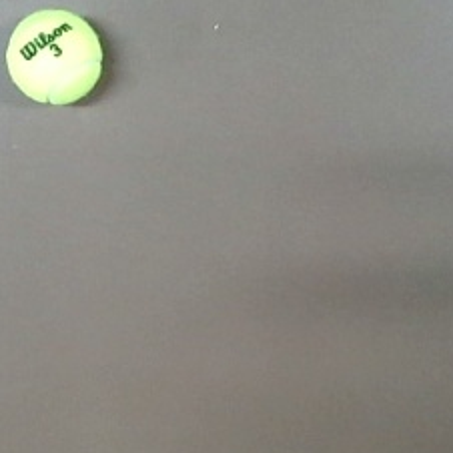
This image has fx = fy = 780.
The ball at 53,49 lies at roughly 21.4 inches from the camera.
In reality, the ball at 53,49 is 2.7 inches wide.
